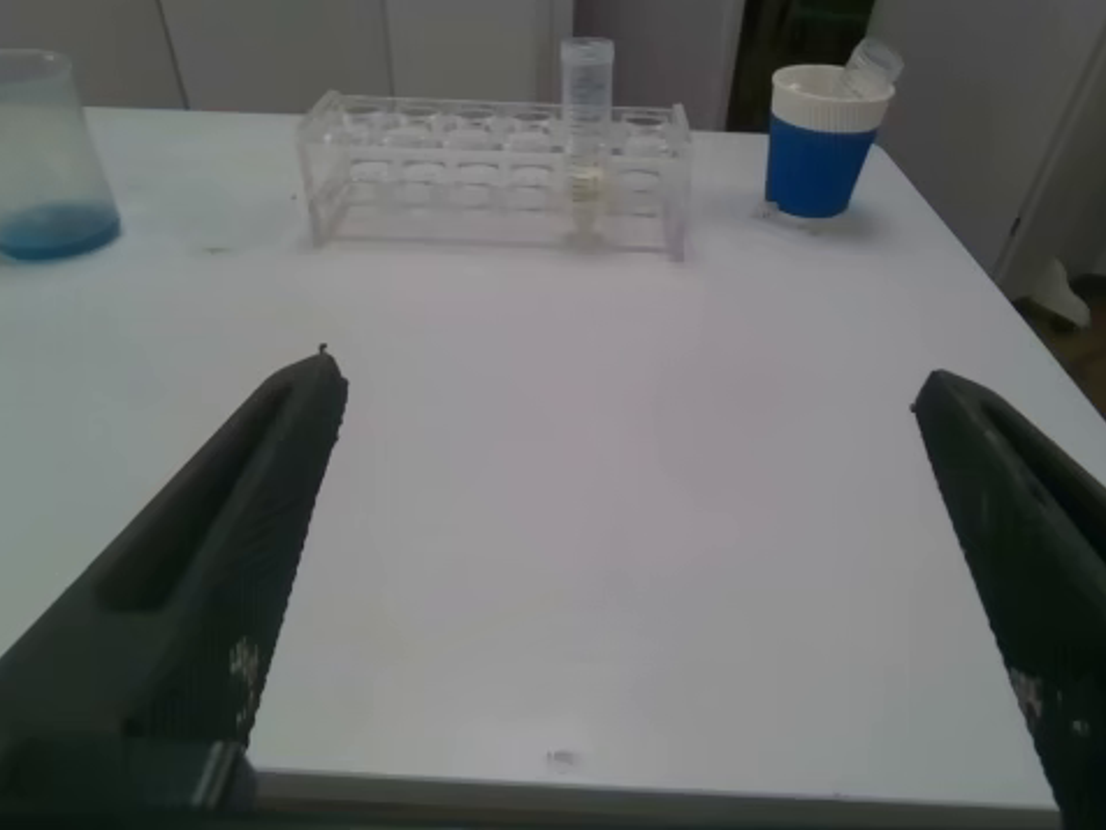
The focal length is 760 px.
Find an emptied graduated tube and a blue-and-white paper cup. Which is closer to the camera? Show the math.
Emptied graduated tube: pixel (585, 52), depth ~ 42.7 cm
Blue-and-white paper cup: pixel (821, 121), depth ~ 47.4 cm
Depths: 42.7 < 47.4
Closer: emptied graduated tube
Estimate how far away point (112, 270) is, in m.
0.453
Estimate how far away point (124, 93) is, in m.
1.355
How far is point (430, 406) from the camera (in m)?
0.363
